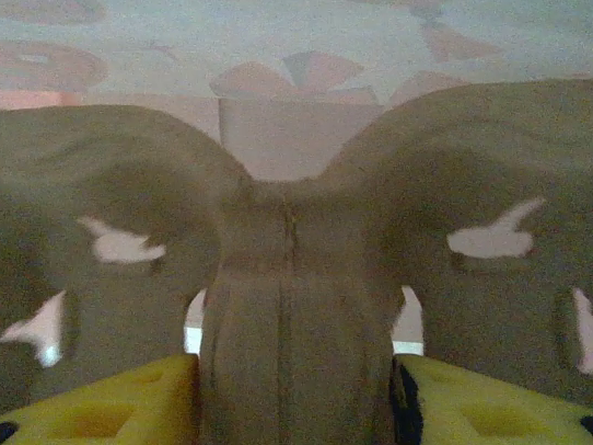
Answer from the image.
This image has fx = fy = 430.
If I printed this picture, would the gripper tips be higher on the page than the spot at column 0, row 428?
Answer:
yes
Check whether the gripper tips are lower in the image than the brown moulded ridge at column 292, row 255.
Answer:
yes
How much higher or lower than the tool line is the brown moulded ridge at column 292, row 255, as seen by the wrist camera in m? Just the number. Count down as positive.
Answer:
-0.033
